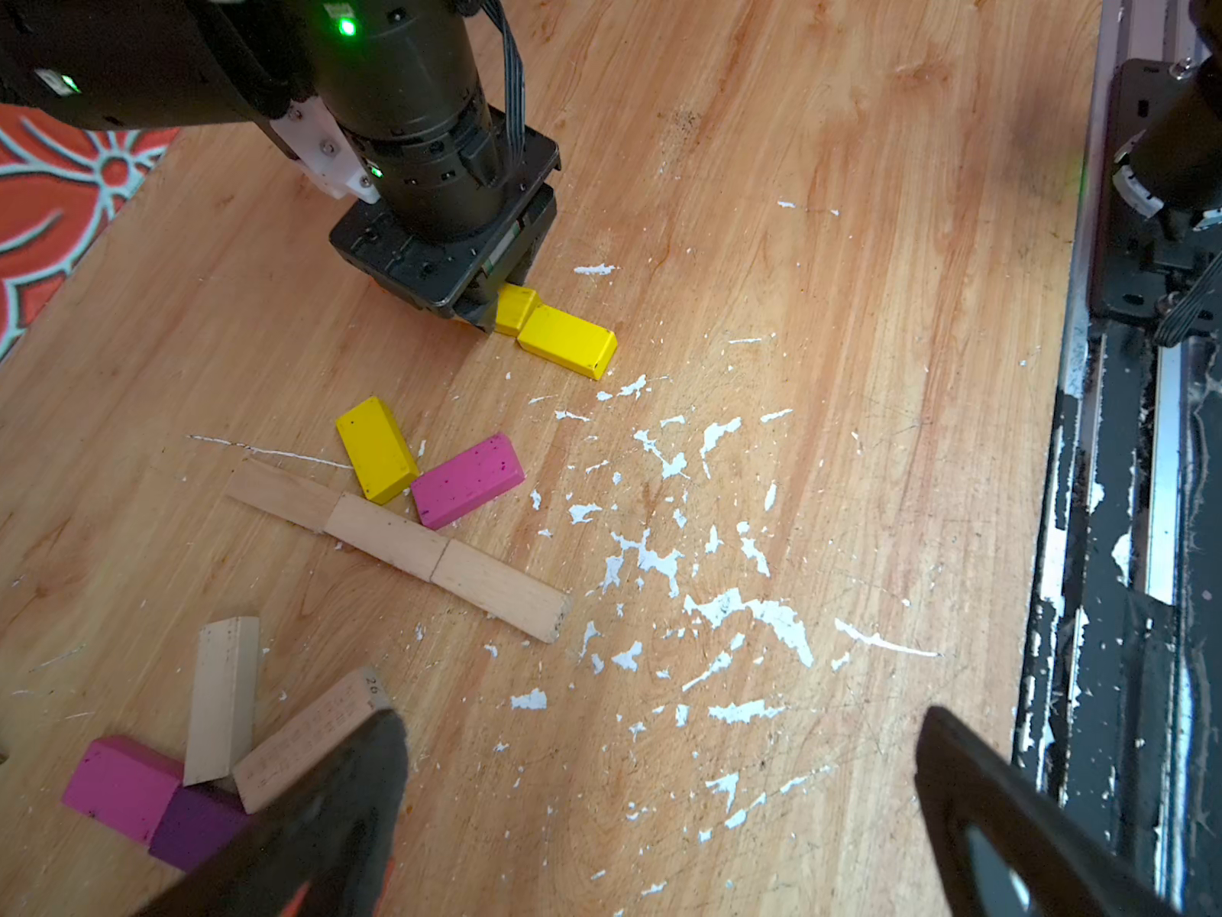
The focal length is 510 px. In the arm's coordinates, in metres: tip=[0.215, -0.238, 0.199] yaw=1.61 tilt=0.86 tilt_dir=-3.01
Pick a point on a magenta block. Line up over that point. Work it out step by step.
Magenta block: pixel (480, 475)
Where the gripper would land: (702, 689)
Offset right in the image ≈ -0.125 m
Offset up in the image ≈ 0.109 m
Image right, in the arm's axes = (cos(yaw), sin(yaw)) = (cos(1.61), sin(1.61)) = (-0.039, 0.999)
Image up, in the arm's axes = (-sin(yaw), cos(yaw)) = (-0.999, -0.039)
Move = offset right × image right + offset up × image up = -0.125 × (-0.039, 0.999) + 0.109 × (-0.999, -0.039) = (-0.104, -0.129) m
Target = tip + move = (0.215, -0.238) + (-0.104, -0.129) = (0.111, -0.367) m
Length of the move = √((-0.104)² + (-0.129)²) = 0.166 m
Lined up before moving (within 0.02 m)? 0.166 ≥ 0.02, so no
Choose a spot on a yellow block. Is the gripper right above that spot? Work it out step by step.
Yellow block: pixel (368, 428)
Where the gripper would land: (702, 689)
Offset right in the image ≈ -0.202 m
Offset up in the image ≈ 0.141 m
Image right, in the arm's axes = (cos(yaw), sin(yaw)) = (cos(1.61), sin(1.61)) = (-0.039, 0.999)
Image up, in the arm's axes = (-sin(yaw), cos(yaw)) = (-0.999, -0.039)
Move = offset right × image right + offset up × image up = -0.202 × (-0.039, 0.999) + 0.141 × (-0.999, -0.039) = (-0.133, -0.207) m
Target = tip + move = (0.215, -0.238) + (-0.133, -0.207) = (0.082, -0.445) m
Length of the move = √((-0.133)² + (-0.207)²) = 0.246 m
Lined up (within 0.02 m)? 0.246 ≥ 0.02, so no
